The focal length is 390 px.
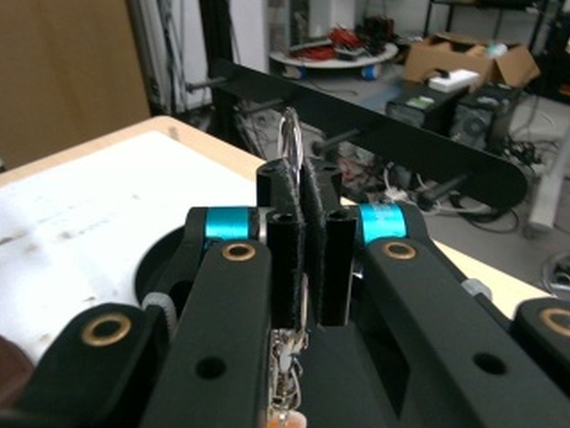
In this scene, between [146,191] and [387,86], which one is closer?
[146,191]

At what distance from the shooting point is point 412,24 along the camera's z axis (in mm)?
3145

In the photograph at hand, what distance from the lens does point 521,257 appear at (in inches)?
53.07

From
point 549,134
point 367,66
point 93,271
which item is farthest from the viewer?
point 367,66

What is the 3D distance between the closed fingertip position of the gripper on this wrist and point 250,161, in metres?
0.494

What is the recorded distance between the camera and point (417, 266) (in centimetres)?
7.0

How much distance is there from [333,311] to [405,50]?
323.3 centimetres

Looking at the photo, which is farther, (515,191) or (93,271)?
(93,271)

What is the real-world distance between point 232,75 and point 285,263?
0.254m

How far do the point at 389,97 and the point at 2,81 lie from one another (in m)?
2.081

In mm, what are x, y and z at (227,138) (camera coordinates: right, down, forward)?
(-233, -303, 1543)

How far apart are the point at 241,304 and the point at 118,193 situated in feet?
1.650

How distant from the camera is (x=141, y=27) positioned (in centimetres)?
180.9

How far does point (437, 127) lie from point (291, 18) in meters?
1.927

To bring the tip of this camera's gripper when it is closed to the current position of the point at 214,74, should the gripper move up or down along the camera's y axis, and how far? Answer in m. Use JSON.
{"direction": "up", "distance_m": 0.123}

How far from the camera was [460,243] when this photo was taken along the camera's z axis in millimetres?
1409

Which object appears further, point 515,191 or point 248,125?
point 248,125

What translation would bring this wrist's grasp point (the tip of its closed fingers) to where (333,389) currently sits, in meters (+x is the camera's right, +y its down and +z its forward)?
(0.033, 0.125, 0.179)

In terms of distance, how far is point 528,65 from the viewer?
2.243 m

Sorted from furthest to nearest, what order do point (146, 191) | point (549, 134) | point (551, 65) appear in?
1. point (551, 65)
2. point (549, 134)
3. point (146, 191)

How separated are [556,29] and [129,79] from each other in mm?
2432

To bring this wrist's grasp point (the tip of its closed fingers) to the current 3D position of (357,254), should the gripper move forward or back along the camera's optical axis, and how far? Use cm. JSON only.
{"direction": "back", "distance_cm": 2.4}

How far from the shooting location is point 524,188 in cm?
17.8

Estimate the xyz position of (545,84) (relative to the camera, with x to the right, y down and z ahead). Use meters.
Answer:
(1.625, -0.806, 2.483)

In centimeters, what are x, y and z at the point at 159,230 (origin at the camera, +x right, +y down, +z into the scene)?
(-14.7, 2.0, 44.7)

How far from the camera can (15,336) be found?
330mm

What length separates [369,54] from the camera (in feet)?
9.206
